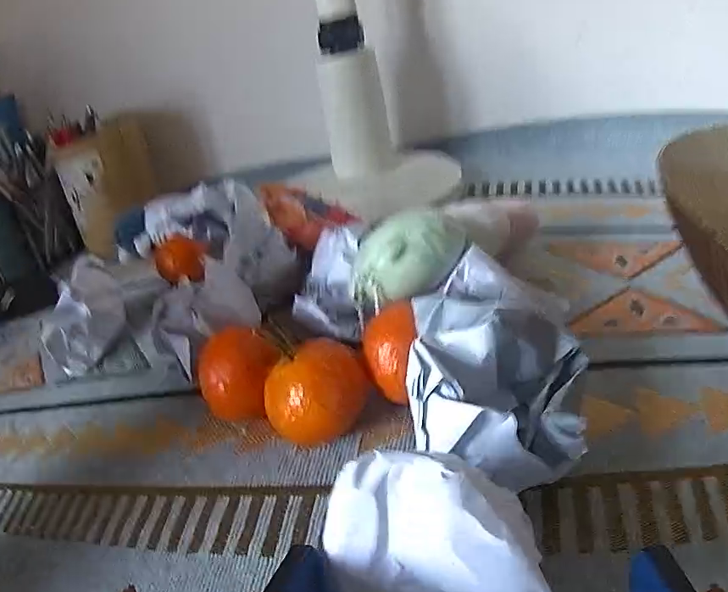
### As seen in the photo, which lies farther from the camera: the spot at pixel column 178, row 554 or the spot at pixel column 476, row 520? Answer in a sentence.
Of the spot at pixel column 178, row 554 and the spot at pixel column 476, row 520, the one with the larger depth is the spot at pixel column 178, row 554.

### Please report the distance between the lens and the spot at pixel column 153, row 489. (in millimetres) Answer in a sentence.
The spot at pixel column 153, row 489 is at a depth of 198 mm.

### Which is nearer to us in this shot, the spot at pixel column 79, row 257 or the spot at pixel column 691, row 440? Answer in a sentence.
Of the spot at pixel column 79, row 257 and the spot at pixel column 691, row 440, nearest the camera position is the spot at pixel column 691, row 440.

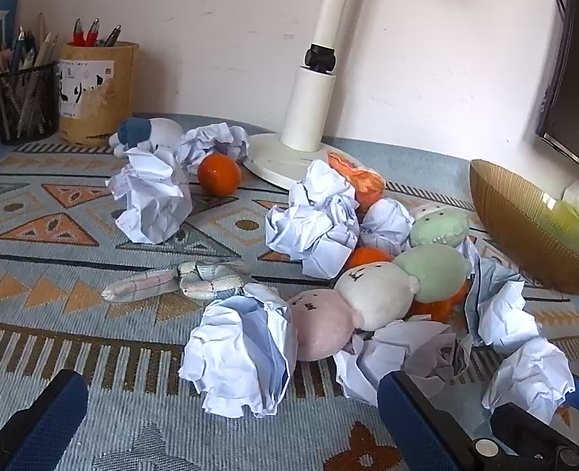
### As seen in the photo, which lies farther from the camera: the spot at pixel column 230, row 439 or the spot at pixel column 266, row 203? Answer in a sentence.
Of the spot at pixel column 230, row 439 and the spot at pixel column 266, row 203, the one with the larger depth is the spot at pixel column 266, row 203.

### Please report the distance between the lens and the spot at pixel column 43, row 284. (in millimetres) Answer in a sentence.
The spot at pixel column 43, row 284 is at a depth of 169 mm.

### Which is nearer to us in this shot, the spot at pixel column 306, row 435 or the spot at pixel column 194, row 126? Answer in a sentence.
Of the spot at pixel column 306, row 435 and the spot at pixel column 194, row 126, nearest the camera position is the spot at pixel column 306, row 435.

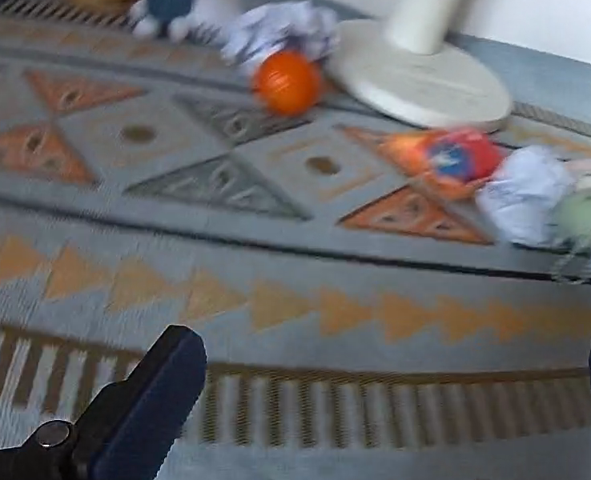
### As seen in the photo, which lies farther from the camera: the spot at pixel column 273, row 395 or the spot at pixel column 263, row 181? Answer in a sentence.
Of the spot at pixel column 273, row 395 and the spot at pixel column 263, row 181, the one with the larger depth is the spot at pixel column 263, row 181.

### Please report the distance between the lens and the spot at pixel column 205, row 31. (in millimetres) Answer in a sentence.
The spot at pixel column 205, row 31 is at a depth of 314 mm.

### Which is nearer to us in this shot, the spot at pixel column 404, row 408 or the spot at pixel column 6, row 77? Answer in a sentence.
Of the spot at pixel column 404, row 408 and the spot at pixel column 6, row 77, nearest the camera position is the spot at pixel column 404, row 408.

